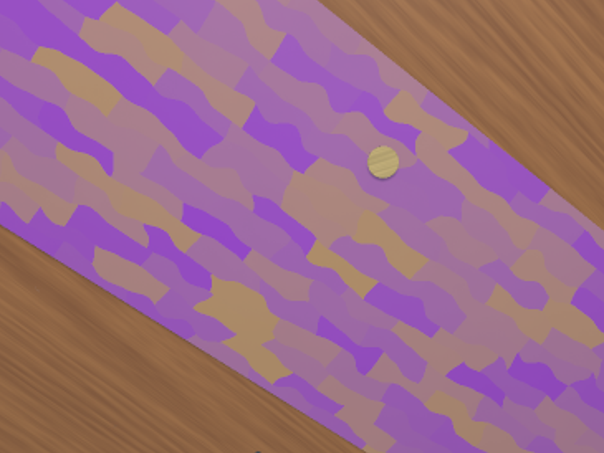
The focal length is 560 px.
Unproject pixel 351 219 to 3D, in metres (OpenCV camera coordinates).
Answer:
(0.030, -0.004, 0.329)

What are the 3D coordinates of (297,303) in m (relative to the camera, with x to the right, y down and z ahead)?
(-0.002, 0.048, 0.342)

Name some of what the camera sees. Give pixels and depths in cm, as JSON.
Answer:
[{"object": "coin", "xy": [383, 162], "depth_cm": 31.8}]

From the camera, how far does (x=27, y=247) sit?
13.70 inches

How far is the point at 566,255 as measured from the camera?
0.325 metres

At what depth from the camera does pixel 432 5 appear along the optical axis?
0.995ft

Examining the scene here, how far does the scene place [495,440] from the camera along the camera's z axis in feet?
1.164

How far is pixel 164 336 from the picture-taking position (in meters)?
0.355

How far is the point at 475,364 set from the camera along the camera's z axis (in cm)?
34.4

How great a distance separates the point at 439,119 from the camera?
12.33 inches

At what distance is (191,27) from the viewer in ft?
1.025
